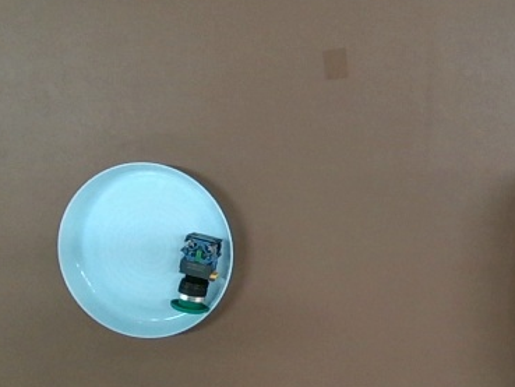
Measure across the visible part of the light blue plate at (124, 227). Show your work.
Actual size ≈ 18.1 cm
Opposite edges: (85, 310), (204, 190)
Size in pixels = √((204 − 85)² + (310 − 190)²) = 169 px
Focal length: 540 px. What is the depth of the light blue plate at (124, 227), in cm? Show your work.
Distance from the camera = focal length × actual size / size in pixels = 540 × 18.1 / 169 = 57.8 cm
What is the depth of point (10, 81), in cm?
56.6
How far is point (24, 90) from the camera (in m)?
0.566
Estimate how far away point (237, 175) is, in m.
0.564
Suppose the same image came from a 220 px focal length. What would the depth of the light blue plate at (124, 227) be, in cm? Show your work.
Distance from the camera = focal length × actual size / size in pixels = 220 × 18.1 / 169 = 23.6 cm
